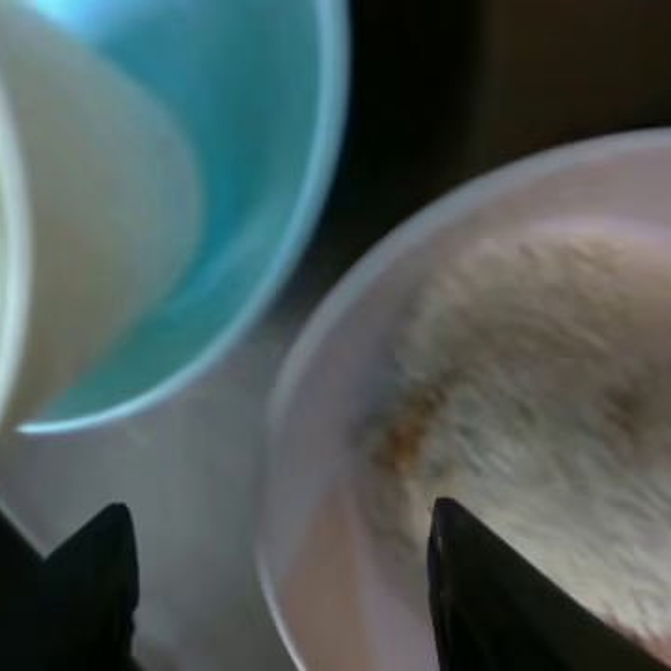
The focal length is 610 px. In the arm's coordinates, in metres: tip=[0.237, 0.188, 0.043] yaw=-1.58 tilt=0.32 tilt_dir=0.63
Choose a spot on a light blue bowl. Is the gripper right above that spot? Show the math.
Light blue bowl: at (241, 62)
Going straight down, the gripper lands at: (310, 450)
Gap right in the image ~ -0.017 m
Gap up in the image ~ 0.086 m
Image right, in the arm's axes = (cos(yaw), sin(yaw)) = (cos(-1.58), sin(-1.58)) = (-0.009, -1.000)
Image up, in the arm's axes = (-sin(yaw), cos(yaw)) = (1.000, -0.009)
Move = gap right * image right + gap up * image up = -0.017 * (-0.009, -1.000) + 0.086 * (1.000, -0.009) = (0.086, 0.016) m
Target = tip + move = (0.237, 0.188) + (0.086, 0.016) = (0.323, 0.204) m
Distance to move = sqrt(0.086**2 + 0.016**2) = 0.087 m
Lined up (within 0.02 m)? 0.087 >= 0.02, so no
